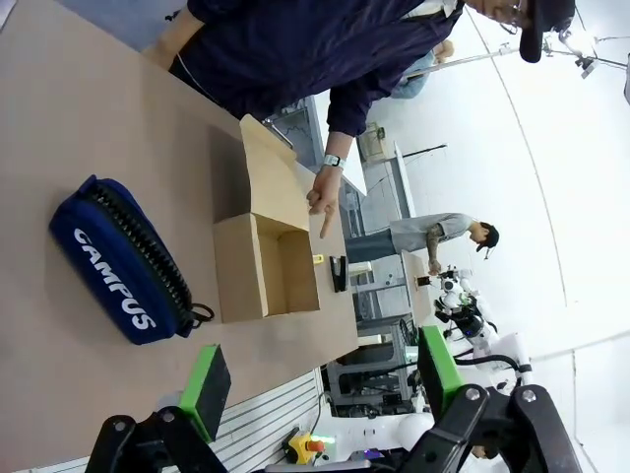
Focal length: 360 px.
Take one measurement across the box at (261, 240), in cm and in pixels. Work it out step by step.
Physical size ≈ 41.5 cm
Opposite edges: (247, 116), (271, 316)
Size in pixels = √((271 − 247)² + (316 − 116)²) = 201 px
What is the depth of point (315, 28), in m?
0.600
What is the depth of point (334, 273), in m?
1.141
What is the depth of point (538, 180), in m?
3.681
